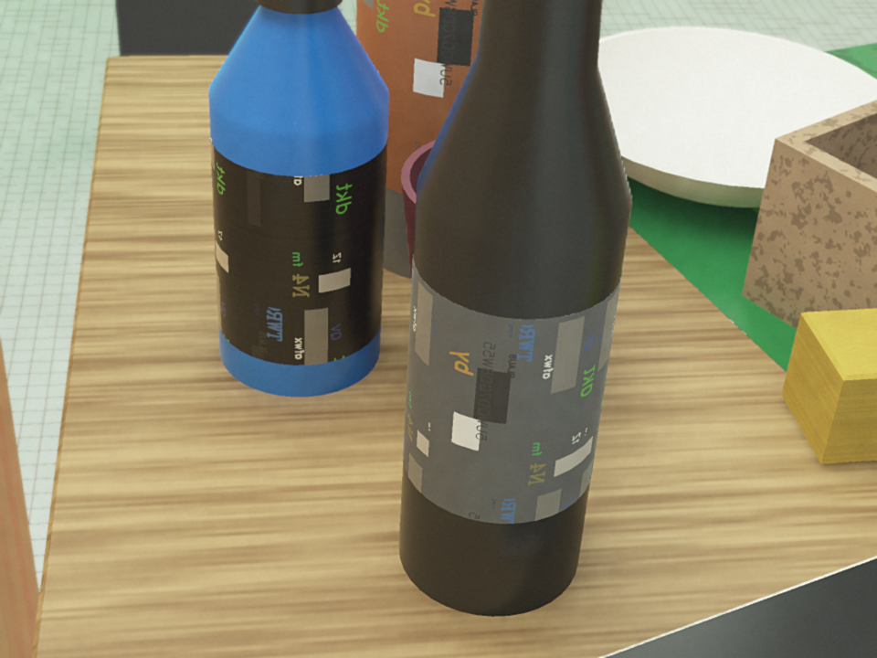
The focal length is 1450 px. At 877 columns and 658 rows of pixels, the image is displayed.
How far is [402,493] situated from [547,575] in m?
0.05

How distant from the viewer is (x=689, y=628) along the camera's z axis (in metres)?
0.45

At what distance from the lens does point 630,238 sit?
0.65m

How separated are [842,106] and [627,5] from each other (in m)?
2.49

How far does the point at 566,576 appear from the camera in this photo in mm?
466

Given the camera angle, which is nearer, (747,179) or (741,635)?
(741,635)

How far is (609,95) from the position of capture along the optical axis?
73.6cm

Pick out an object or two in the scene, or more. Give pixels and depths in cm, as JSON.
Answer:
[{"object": "bowl", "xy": [717, 105], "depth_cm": 75.1}]

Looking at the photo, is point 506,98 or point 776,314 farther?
point 776,314

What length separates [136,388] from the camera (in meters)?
0.54

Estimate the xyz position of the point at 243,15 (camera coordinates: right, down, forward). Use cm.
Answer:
(-31.5, -50.6, 234.5)

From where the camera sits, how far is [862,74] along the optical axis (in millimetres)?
726

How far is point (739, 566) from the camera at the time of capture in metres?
0.48

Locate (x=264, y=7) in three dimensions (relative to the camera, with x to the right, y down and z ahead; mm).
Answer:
(-58, -106, 481)

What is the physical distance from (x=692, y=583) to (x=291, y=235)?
18.0 cm

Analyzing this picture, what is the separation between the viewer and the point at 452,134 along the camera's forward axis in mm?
385

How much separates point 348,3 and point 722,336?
2597mm

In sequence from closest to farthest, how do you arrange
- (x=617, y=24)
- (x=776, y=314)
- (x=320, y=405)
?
(x=320, y=405) → (x=776, y=314) → (x=617, y=24)
